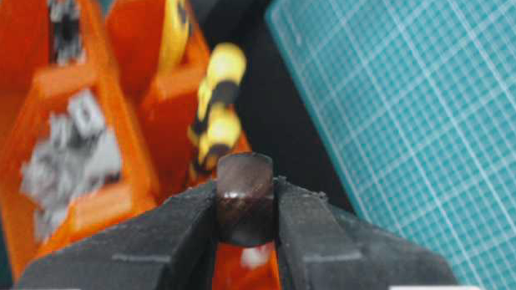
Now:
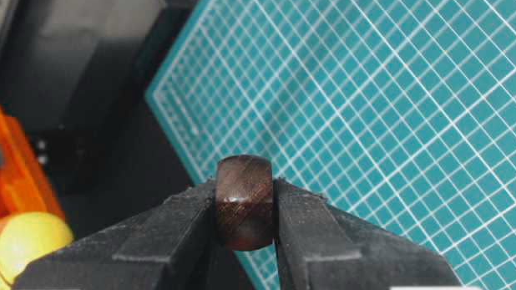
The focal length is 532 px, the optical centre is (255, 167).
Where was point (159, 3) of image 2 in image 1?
out of view
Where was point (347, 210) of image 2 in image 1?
[400, 95]
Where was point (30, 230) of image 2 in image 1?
[226, 59]
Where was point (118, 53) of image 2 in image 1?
out of view
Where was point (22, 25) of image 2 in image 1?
out of view
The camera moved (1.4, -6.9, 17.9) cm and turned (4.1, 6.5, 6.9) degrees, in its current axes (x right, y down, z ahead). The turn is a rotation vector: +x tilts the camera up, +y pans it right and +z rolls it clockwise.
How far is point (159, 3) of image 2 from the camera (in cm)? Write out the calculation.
Same point in image 1: out of view, so can't triangulate
Depth by eye ~ 39.7 cm
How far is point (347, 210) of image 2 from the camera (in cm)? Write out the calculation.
Same point in image 1: (400, 95)
Lens distortion: small
Corrected for the turn = (400, 95) rotated by (-4.1, -6.5, -6.9) degrees = (329, 122)
Shift in y = 122 - 210 = -88 px
Pixels from centre = 122 - 167 = -45 px
Depth = (focal length * move down - pixels from centre * move ahead) / shift = (532 * (-6.9) - (-45) * 17.9) / (-88) = (-3670.8 - (-805.5)) / (-88) = -2865.3 / (-88) = 32.6 cm
